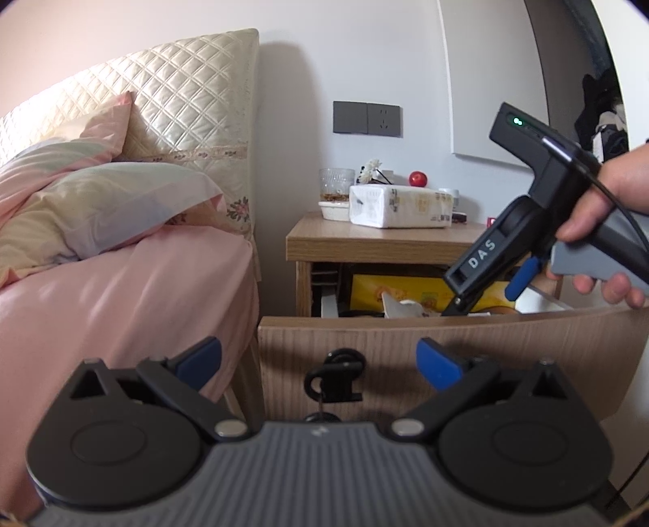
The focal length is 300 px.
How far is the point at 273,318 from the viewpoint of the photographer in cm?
16.5

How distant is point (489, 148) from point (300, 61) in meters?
0.541

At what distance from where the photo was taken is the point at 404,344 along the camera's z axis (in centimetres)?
15.8

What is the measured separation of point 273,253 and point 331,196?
234 millimetres

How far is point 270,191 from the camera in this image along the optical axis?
705 millimetres

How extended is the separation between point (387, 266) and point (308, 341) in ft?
0.793

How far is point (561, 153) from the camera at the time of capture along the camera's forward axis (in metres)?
0.133

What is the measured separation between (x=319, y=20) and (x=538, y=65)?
674 millimetres

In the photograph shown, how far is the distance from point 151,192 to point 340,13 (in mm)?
692

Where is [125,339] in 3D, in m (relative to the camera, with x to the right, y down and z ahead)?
(-0.135, 0.048, 0.171)

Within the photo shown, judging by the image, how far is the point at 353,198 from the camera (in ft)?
1.376

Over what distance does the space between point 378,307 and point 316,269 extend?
0.298 feet

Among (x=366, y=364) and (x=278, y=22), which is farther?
(x=278, y=22)

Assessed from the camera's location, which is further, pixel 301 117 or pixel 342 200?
pixel 301 117

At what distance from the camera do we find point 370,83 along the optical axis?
0.641m

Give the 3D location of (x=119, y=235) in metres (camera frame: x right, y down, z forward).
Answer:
(-0.245, -0.042, 0.302)

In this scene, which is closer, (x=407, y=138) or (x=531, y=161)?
(x=531, y=161)

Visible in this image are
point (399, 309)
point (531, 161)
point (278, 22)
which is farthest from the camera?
point (278, 22)

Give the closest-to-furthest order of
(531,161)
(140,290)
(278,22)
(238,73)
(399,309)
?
1. (531,161)
2. (140,290)
3. (399,309)
4. (238,73)
5. (278,22)

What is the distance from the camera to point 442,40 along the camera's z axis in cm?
60.0

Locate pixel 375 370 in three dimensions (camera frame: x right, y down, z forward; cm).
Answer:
(3.0, 5.7, 16.2)

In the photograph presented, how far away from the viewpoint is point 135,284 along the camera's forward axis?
223 millimetres

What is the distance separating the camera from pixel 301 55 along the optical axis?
0.619 meters
